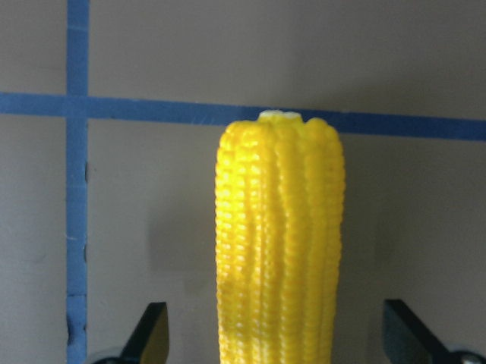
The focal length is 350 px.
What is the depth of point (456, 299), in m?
0.175
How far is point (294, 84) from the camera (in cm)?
15.9
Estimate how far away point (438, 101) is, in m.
0.162
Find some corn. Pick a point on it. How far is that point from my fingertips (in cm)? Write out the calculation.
Where the fingertips would meet: pixel (272, 309), depth: about 16.0 cm
Corn: pixel (281, 163), depth: about 12.0 cm
Ahead = object depth - fingertip depth = 12.0 - 16.0 = -4.0 cm
Right of the fingertips: about 0.0 cm
Down from the fingertips: about -6.5 cm
Total distance = sqrt(ahead^2 + right^2 + down^2) = sqrt((-4.0)^2 + 0.0^2 + (-6.5)^2) = 7.6 cm
